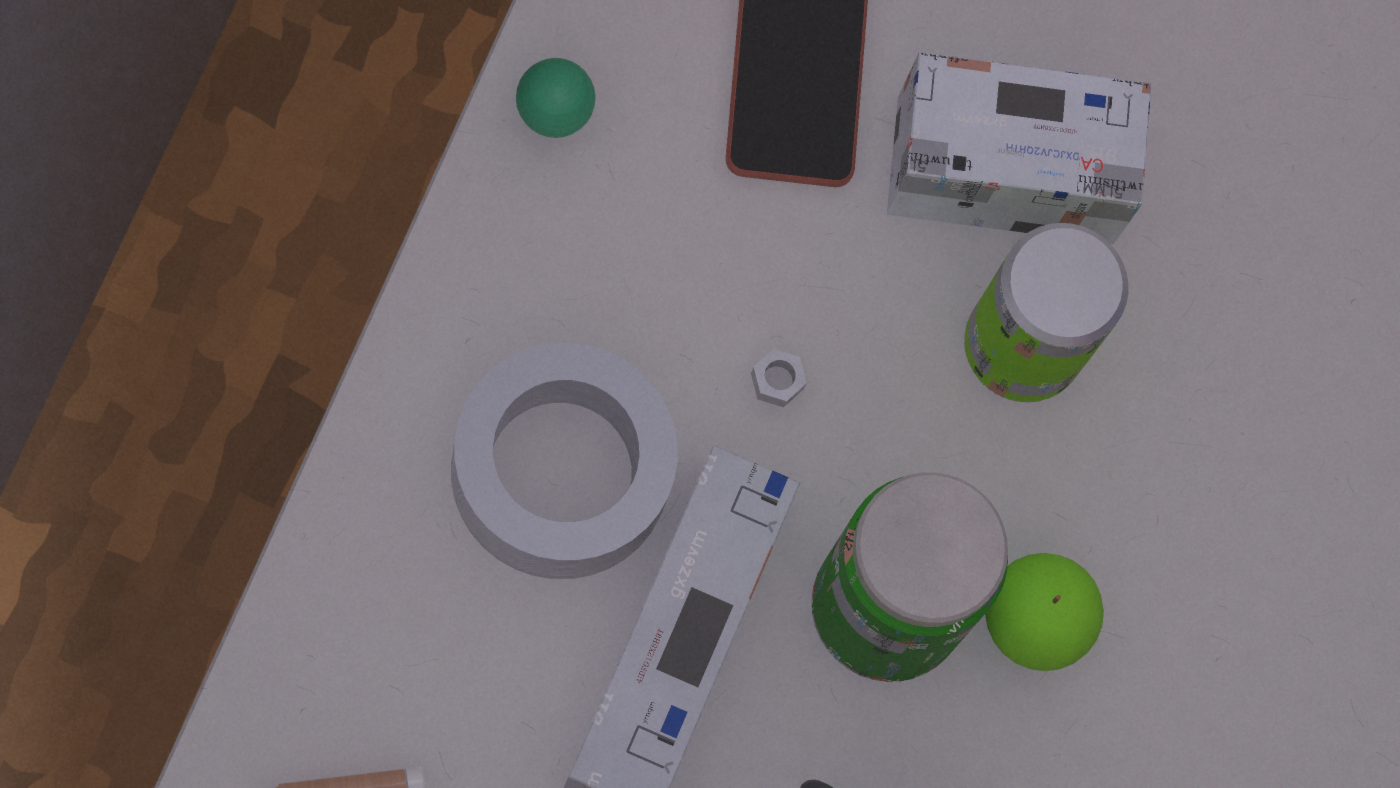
Roughly how far is the surface at (1051, 327) from the surface at (1049, 95) in the actual scene in centimetres?
Answer:
About 15 cm
Estimate depth: the ball at (555, 97). (Unit: centimetres)
Answer:
About 204 cm
Estimate depth: the nut at (782, 362). (Unit: centimetres)
Answer:
About 205 cm
What distance separates the box at (1018, 146) from the camera in centimetres?
Answer:
About 203 cm
How far is it from the surface at (1266, 54) over to the surface at (1088, 583) in centimetres?
Answer:
About 34 cm
what's the real distance the nut at (782, 362) to the box at (1018, 146)
(Unit: centimetres)
Answer:
About 17 cm
